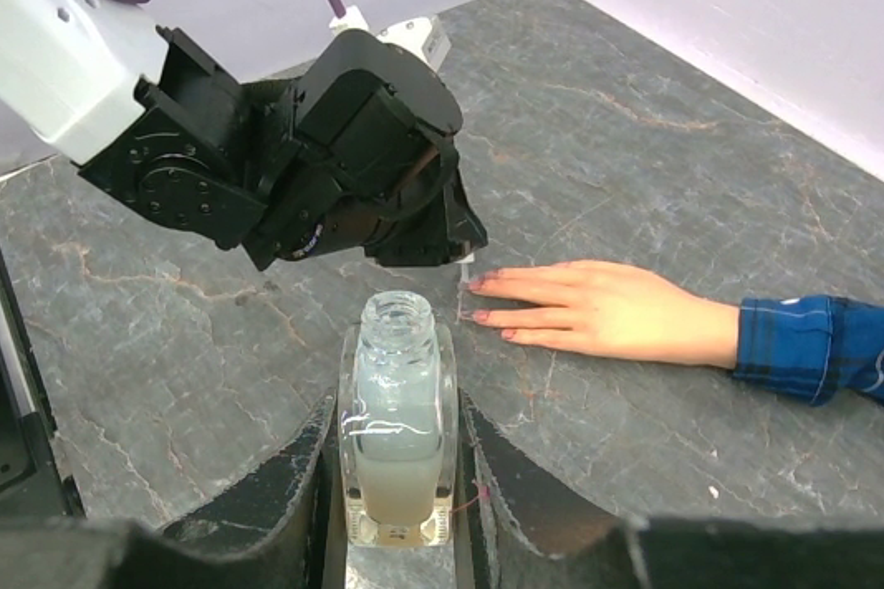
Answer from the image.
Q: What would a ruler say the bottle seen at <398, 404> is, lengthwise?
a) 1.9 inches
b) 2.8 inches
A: a)
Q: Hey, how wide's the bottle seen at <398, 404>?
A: 0.8 inches.
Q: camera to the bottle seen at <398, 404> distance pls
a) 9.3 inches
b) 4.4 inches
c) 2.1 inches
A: b)
